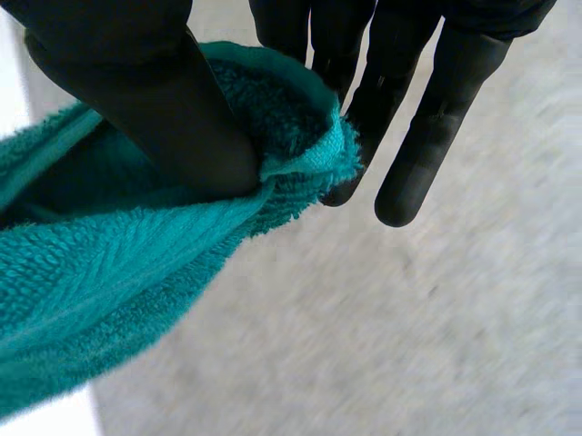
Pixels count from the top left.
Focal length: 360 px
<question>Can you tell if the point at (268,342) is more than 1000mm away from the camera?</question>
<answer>Nope.</answer>
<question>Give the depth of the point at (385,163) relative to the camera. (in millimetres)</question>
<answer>623mm.</answer>
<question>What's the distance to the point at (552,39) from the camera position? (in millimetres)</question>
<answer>650mm.</answer>
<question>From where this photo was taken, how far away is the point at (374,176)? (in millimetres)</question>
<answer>620mm.</answer>
